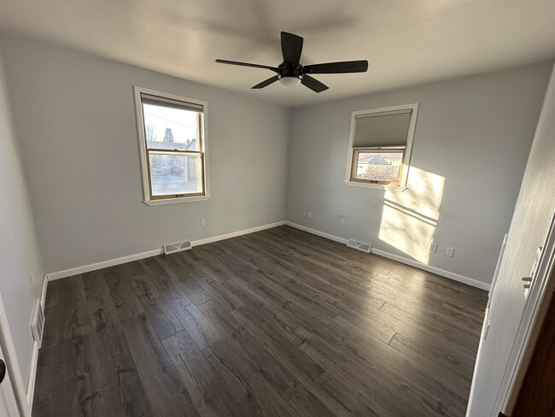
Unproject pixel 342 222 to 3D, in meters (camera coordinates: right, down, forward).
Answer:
(1.19, 0.26, 4.08)

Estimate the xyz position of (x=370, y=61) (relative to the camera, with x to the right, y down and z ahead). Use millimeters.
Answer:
(982, -1561, 2365)

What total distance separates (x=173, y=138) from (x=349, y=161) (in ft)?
9.24

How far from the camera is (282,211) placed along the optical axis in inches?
200

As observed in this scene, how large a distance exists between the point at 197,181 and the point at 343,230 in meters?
2.69

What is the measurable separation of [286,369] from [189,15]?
2763 mm

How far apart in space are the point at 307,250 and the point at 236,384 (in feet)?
7.93

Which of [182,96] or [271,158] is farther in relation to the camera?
[271,158]

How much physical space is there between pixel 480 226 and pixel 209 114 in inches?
157

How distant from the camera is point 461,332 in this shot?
2.00 metres

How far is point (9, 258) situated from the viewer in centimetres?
139

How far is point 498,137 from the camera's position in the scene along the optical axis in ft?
8.19

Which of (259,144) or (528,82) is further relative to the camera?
(259,144)

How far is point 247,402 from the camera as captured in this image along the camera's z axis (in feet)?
4.51

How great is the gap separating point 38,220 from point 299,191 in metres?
3.87

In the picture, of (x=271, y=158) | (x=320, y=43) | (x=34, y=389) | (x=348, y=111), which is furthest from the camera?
(x=271, y=158)

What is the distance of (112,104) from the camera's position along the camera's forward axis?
2.65m

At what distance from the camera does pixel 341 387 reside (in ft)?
4.85

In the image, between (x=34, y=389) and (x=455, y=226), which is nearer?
(x=34, y=389)

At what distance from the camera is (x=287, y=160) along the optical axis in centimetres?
484

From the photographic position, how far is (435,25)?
173cm

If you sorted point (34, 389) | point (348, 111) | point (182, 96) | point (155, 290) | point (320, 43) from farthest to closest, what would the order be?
point (348, 111) > point (182, 96) > point (155, 290) > point (320, 43) > point (34, 389)

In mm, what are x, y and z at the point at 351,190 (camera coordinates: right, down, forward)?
(1287, -305, 3889)
